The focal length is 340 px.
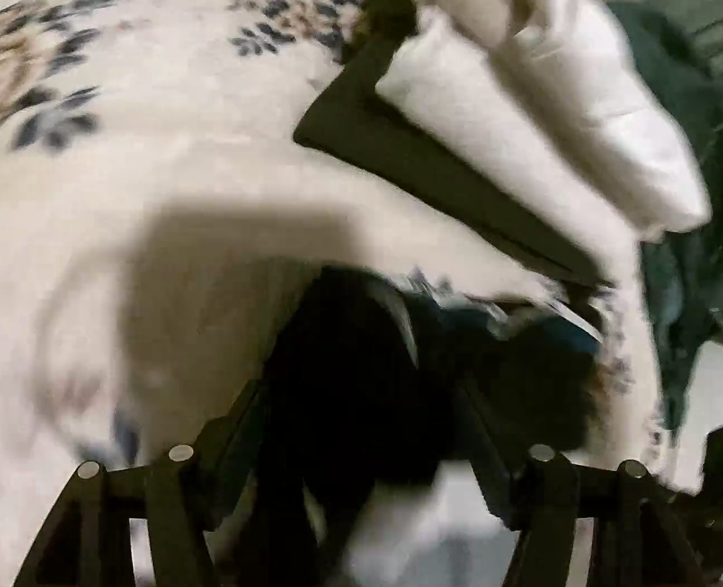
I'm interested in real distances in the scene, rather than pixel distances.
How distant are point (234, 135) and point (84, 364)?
13.2cm

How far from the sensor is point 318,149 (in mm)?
175

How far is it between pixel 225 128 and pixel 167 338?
4.27 inches

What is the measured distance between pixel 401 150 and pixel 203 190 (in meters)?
0.107

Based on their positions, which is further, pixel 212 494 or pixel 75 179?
pixel 75 179

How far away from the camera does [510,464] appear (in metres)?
0.070

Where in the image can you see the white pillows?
(580, 100)

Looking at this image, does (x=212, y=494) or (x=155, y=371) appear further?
(x=155, y=371)

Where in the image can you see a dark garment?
(357, 328)

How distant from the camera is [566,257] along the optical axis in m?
0.207

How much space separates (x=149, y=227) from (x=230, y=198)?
0.136 ft

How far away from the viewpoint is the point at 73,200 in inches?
4.41

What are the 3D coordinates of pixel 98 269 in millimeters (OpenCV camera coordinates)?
(-114, -11, 117)

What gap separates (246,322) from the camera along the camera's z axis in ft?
0.482

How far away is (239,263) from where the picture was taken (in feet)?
0.491

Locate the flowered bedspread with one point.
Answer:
[78,150]

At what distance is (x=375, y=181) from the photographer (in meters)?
0.190

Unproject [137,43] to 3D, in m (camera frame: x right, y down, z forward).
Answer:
(-0.131, -0.148, 0.128)

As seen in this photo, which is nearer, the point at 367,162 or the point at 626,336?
the point at 367,162

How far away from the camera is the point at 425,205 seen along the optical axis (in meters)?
0.206
